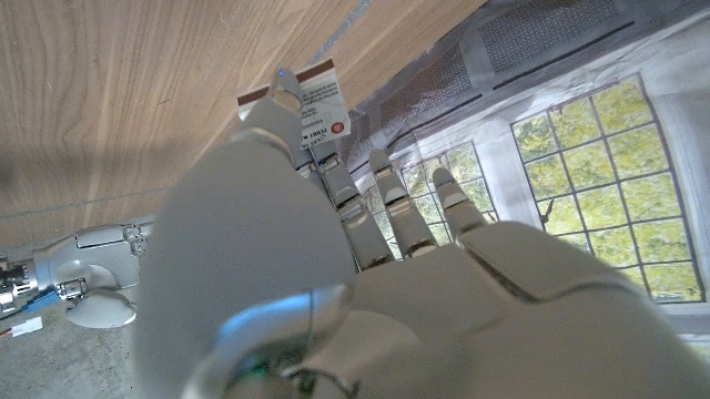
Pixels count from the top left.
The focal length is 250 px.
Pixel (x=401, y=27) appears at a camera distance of 43 centimetres.
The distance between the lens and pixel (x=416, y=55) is 55 centimetres.
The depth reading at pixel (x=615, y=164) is 39 centimetres.
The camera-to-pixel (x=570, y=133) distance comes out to 41 centimetres.
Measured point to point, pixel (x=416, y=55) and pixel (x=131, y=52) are 51 centimetres apart.
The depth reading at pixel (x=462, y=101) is 49 centimetres.
